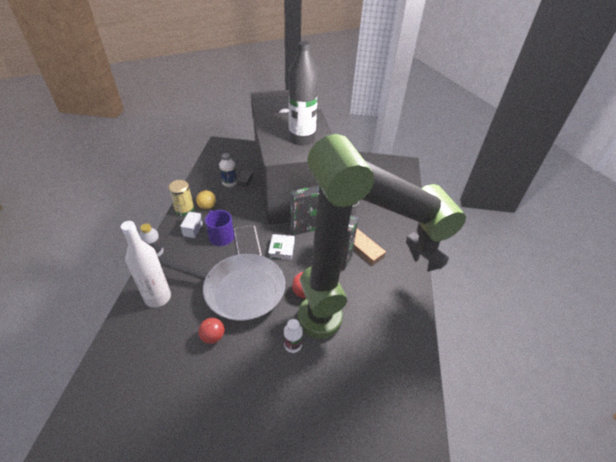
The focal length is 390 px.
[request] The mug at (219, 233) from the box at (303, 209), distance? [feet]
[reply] 0.9 ft.
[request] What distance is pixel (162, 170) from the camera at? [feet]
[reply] 8.6 ft.
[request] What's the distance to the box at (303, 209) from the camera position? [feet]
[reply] 4.2 ft.
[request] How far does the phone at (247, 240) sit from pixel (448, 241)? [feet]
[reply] 4.5 ft.
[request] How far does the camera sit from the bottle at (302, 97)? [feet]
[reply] 3.9 ft.
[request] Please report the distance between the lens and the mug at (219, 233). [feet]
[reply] 4.2 ft.
